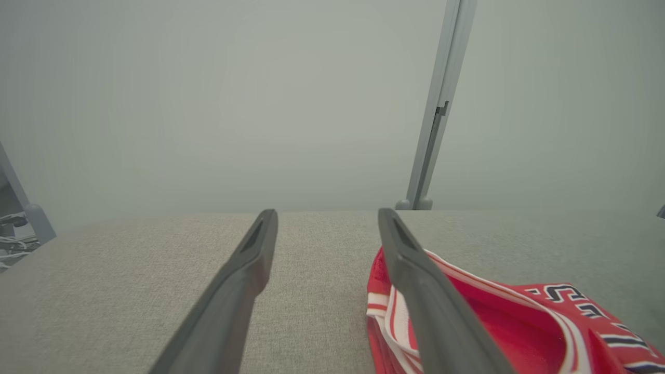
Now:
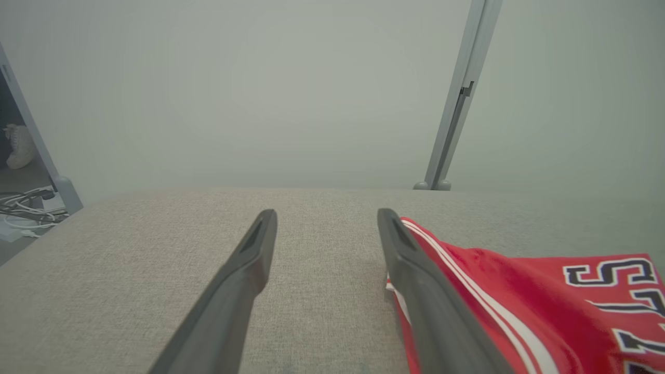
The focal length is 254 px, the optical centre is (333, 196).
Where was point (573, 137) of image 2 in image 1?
[547, 151]
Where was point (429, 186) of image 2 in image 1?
[411, 204]
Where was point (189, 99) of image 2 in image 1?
[166, 123]
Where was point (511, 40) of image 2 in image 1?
[482, 62]
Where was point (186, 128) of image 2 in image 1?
[163, 152]
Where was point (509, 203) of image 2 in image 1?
[487, 223]
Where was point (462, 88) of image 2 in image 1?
[438, 108]
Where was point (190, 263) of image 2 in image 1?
[154, 303]
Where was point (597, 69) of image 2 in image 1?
[566, 87]
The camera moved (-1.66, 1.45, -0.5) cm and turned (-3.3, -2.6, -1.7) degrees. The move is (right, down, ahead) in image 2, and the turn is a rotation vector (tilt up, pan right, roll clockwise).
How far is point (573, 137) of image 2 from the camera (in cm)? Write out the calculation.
Same point in image 1: (547, 151)
Lens distortion: too large to triangulate
Estimated depth: about 66.5 cm
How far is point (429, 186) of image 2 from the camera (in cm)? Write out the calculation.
Same point in image 1: (411, 204)
Lens distortion: small
Corrected for the turn = (411, 204) rotated by (3.3, 2.6, 1.7) degrees = (424, 192)
Shift in y = 192 - 186 = 6 px, too small to triangulate
Estimated depth: about 70.7 cm
